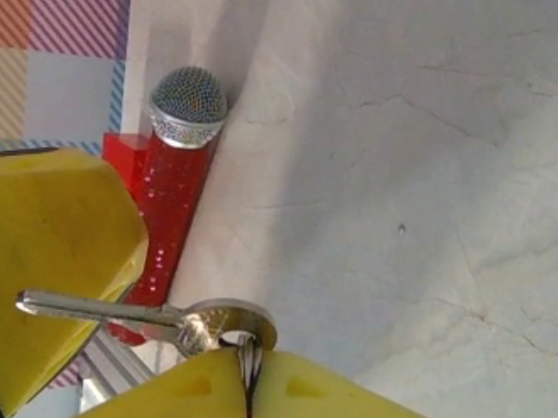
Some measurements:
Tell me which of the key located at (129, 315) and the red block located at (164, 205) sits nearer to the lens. The key
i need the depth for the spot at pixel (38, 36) 62.1cm
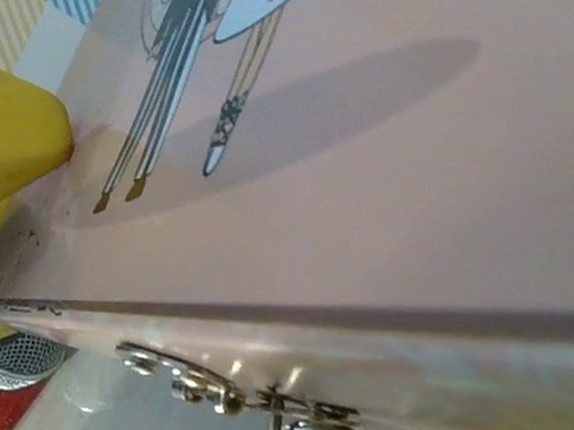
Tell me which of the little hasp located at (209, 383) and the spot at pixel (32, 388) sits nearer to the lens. The little hasp located at (209, 383)
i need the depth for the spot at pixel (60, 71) 59.8cm
